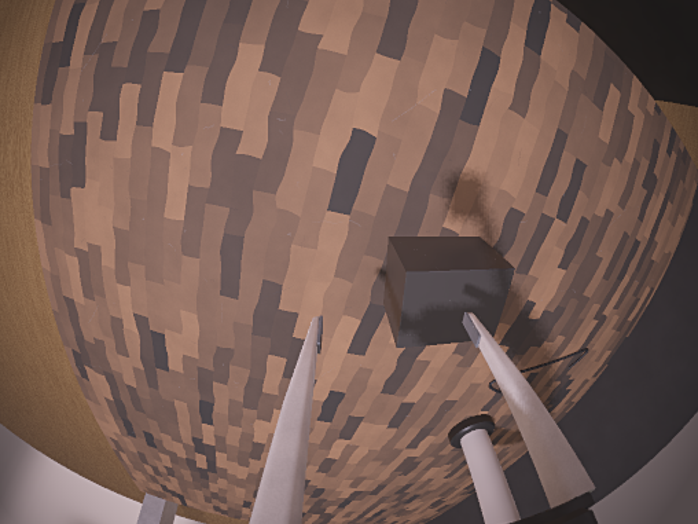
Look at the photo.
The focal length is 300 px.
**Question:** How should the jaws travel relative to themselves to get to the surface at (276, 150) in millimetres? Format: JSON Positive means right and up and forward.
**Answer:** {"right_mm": -88, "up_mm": 86, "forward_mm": 125}

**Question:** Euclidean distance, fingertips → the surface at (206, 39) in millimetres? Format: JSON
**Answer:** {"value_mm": 275}

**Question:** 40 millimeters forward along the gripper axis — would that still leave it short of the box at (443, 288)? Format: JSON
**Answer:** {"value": true}

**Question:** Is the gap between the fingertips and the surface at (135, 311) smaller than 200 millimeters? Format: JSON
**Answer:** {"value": false}

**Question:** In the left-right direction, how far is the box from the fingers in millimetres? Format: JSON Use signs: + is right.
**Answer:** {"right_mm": 50}

